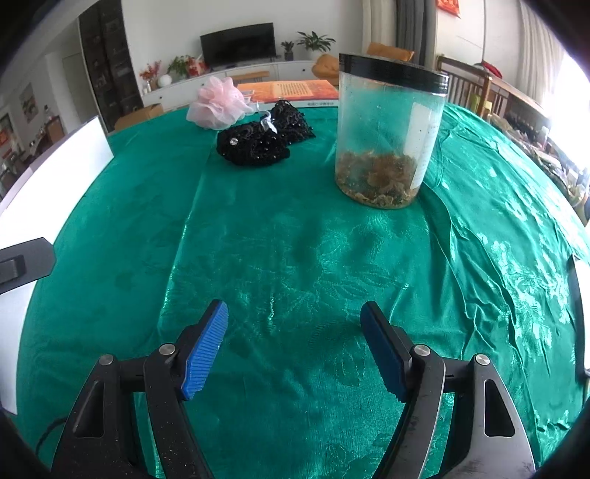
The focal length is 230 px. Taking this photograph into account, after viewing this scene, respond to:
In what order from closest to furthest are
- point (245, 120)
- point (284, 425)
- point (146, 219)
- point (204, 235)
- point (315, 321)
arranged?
1. point (284, 425)
2. point (315, 321)
3. point (204, 235)
4. point (146, 219)
5. point (245, 120)

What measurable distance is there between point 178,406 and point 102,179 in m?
0.401

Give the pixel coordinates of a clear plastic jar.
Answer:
[387, 136]

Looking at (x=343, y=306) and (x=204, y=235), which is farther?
(x=204, y=235)

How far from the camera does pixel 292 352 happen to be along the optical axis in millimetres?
110

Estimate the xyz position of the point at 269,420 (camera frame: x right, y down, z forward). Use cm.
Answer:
(-1.1, 8.6, 8.7)

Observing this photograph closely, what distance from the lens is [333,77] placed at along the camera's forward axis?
4.730ft

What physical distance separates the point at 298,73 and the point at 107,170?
258.8 cm

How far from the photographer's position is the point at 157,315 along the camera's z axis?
12.5 cm

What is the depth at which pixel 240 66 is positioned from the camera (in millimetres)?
1971

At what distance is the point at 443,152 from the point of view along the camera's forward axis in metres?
0.240

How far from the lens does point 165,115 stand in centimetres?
44.7

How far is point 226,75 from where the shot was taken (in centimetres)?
201.5

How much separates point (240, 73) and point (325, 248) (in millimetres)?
2778

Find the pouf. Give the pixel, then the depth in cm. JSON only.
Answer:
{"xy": [218, 105], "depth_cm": 27.3}

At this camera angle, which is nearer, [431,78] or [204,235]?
[431,78]

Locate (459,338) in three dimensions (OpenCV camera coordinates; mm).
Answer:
(99, 56, 100)

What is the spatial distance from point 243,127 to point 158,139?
22.8cm

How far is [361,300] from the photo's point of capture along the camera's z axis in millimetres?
126
